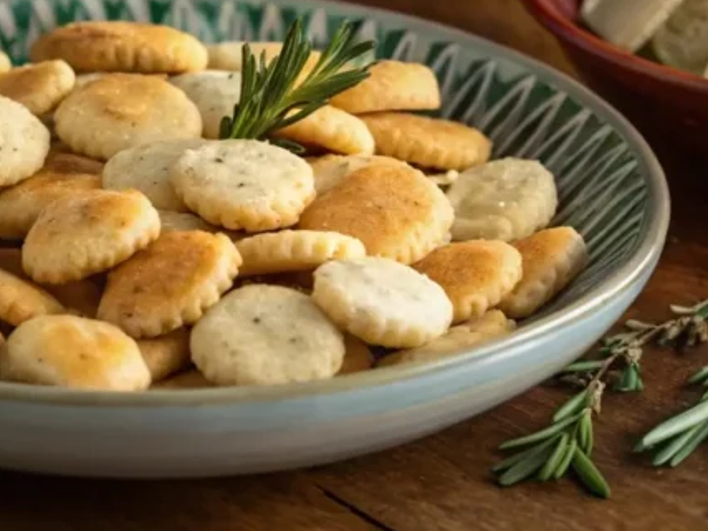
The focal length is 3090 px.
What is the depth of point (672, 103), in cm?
91.0
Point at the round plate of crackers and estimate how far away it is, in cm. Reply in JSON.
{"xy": [139, 227], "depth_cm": 78.1}
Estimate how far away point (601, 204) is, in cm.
85.8
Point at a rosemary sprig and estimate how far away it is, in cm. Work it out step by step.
Position in the image: (288, 85)
Edges: (219, 129), (369, 42)
Size in pixels = √((369 - 219)² + (129 - 42)²) = 173 px
Real size ≈ 4.8 cm
Distance = focal length × real size / size in pixels = 3090 × 4.8 / 173 = 85.7 cm
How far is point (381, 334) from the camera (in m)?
0.762
